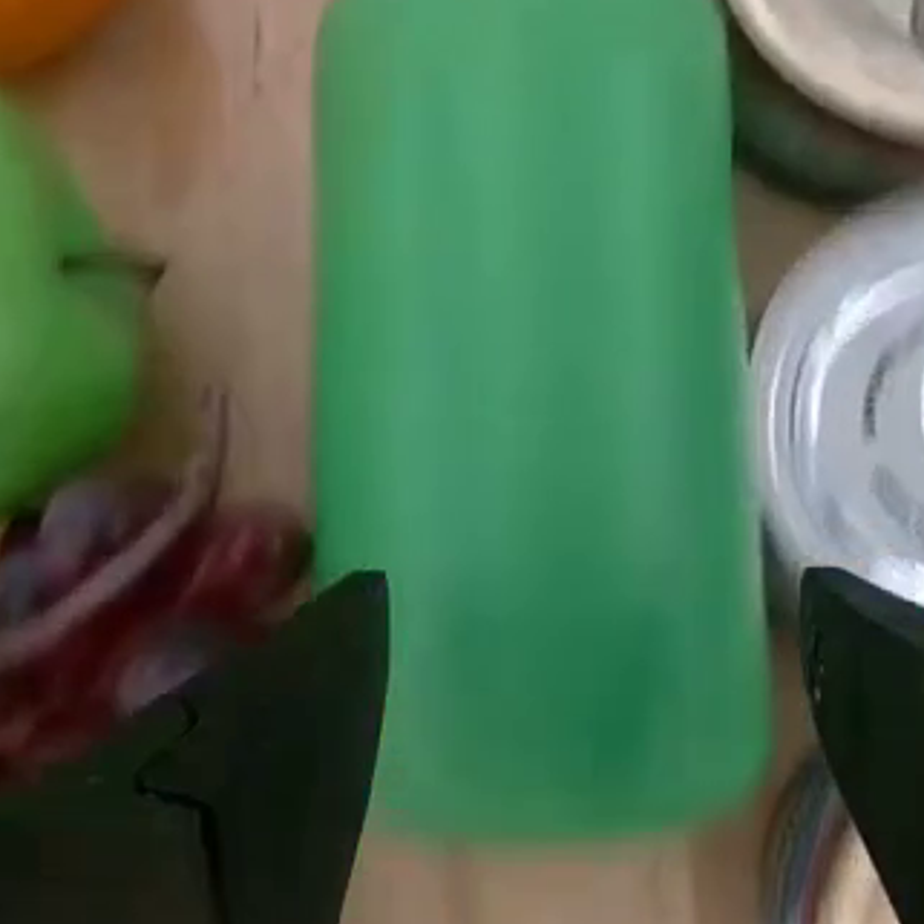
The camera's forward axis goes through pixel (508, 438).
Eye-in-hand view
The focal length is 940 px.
so where's the bottle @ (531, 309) relative to the camera? x, y, z please, in cm, axes x right, y down, z forward.
(0.3, -1.8, 12.4)
